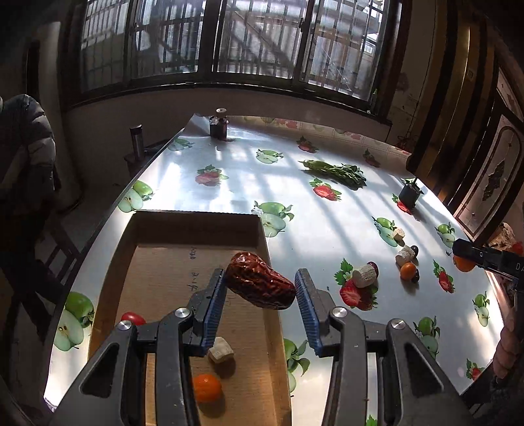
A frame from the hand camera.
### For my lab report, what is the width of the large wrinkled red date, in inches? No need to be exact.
1 inch

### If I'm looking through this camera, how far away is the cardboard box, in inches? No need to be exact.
10 inches

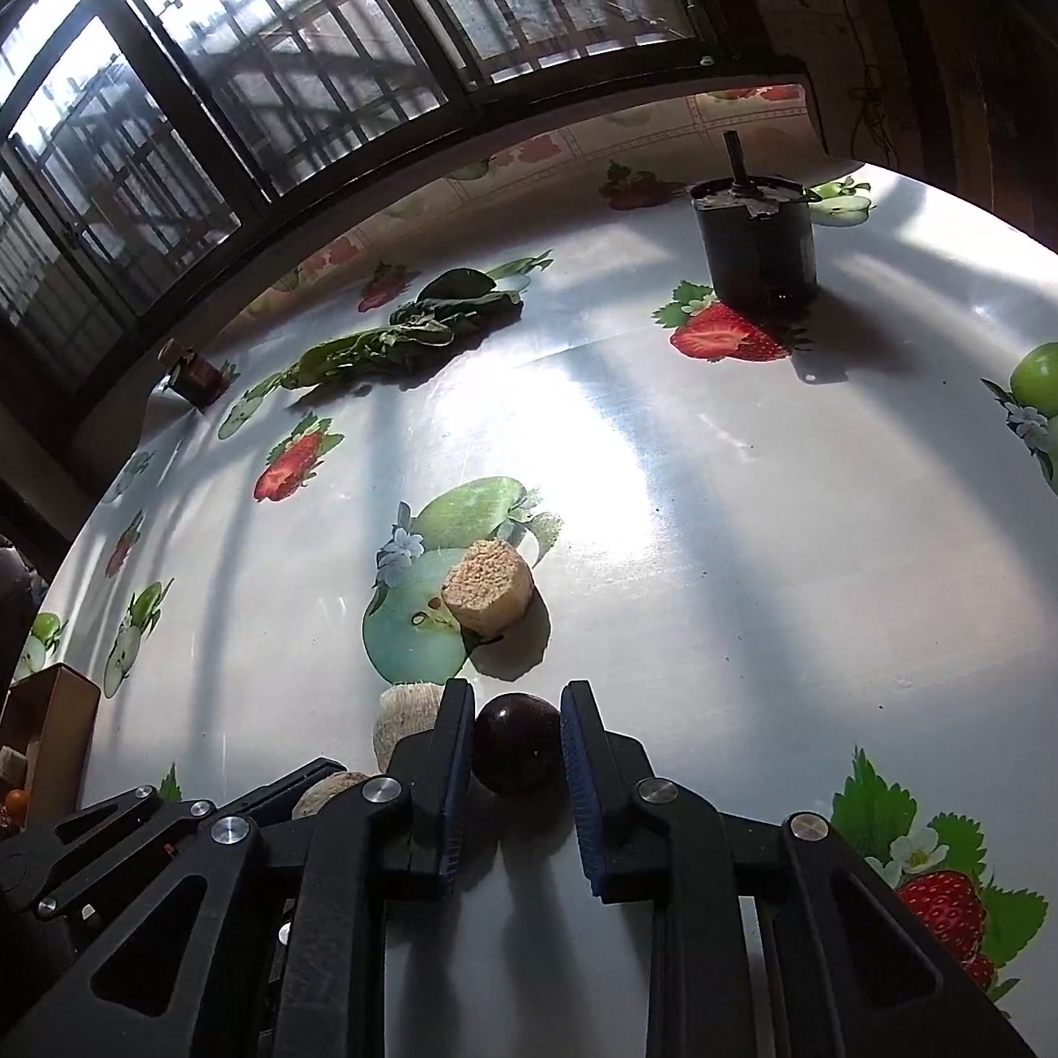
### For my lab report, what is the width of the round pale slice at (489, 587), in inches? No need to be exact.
1 inch

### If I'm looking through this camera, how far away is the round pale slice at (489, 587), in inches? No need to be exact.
6 inches

